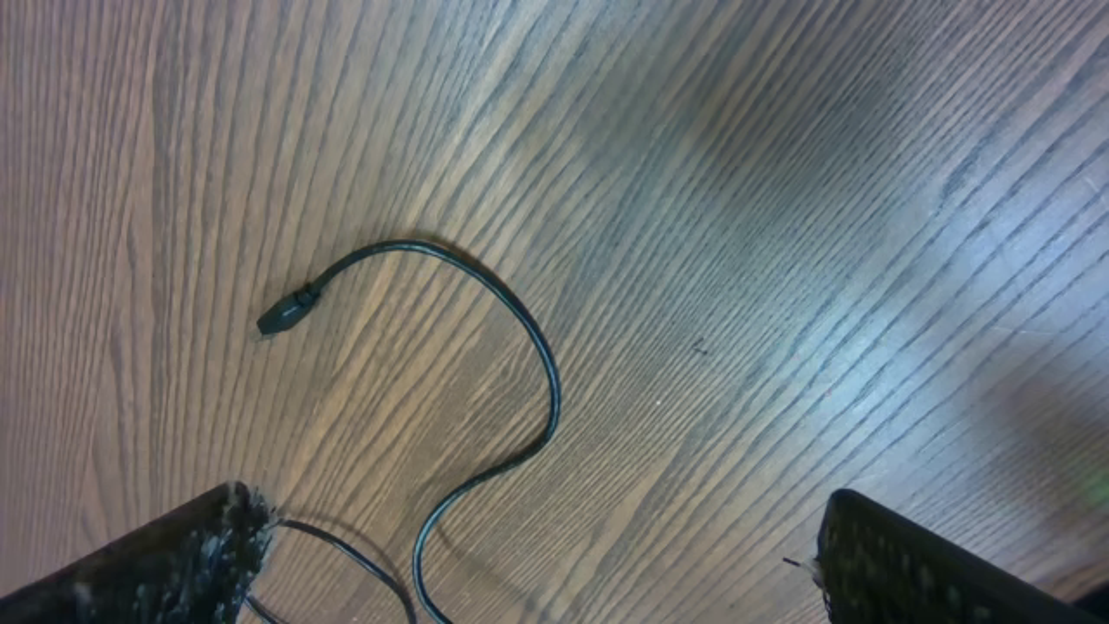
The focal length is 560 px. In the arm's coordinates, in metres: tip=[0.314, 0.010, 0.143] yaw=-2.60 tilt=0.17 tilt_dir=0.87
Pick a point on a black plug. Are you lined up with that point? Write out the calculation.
Black plug: at (290, 309)
Where the gripper would land: (612, 221)
Gap right in the picture ≈ -0.156 m
Gap up in the picture ≈ -0.054 m
Picture right, in the arm's axes = (cos(yaw), sin(yaw)) = (cos(-2.60), sin(-2.60)) = (-0.857, -0.516)
Picture up, in the arm's axes = (-sin(yaw), cos(yaw)) = (0.516, -0.857)
Move = gap right × picture right + gap up × picture up = -0.156 × (-0.857, -0.516) + (-0.054) × (0.516, -0.857) = (0.106, 0.127) m
Target = tip + move = (0.314, 0.010) + (0.106, 0.127) = (0.420, 0.137) m
Length of the move = √(0.106² + 0.127²) = 0.165 m
Lined up (within 0.02 m)? 0.165 ≥ 0.02, so no
